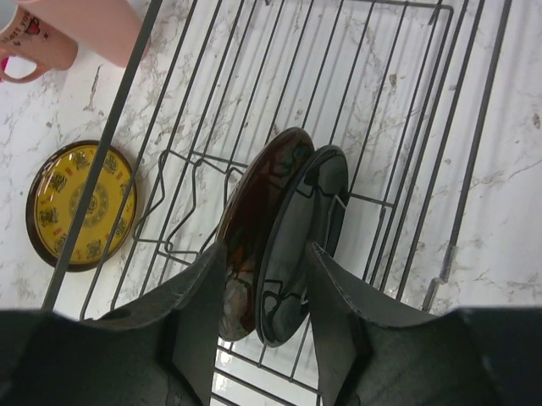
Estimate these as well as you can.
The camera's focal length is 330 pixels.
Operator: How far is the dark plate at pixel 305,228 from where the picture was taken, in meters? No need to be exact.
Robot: Close to 0.22 meters.
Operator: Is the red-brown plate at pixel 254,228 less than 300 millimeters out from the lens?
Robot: Yes
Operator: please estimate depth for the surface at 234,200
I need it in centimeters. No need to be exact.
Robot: Close to 18 centimeters.
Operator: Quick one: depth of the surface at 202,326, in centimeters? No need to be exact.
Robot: Around 9 centimeters.
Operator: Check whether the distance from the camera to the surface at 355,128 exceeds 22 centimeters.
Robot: Yes
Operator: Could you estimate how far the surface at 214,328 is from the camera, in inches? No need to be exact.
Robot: 4 inches from the camera.
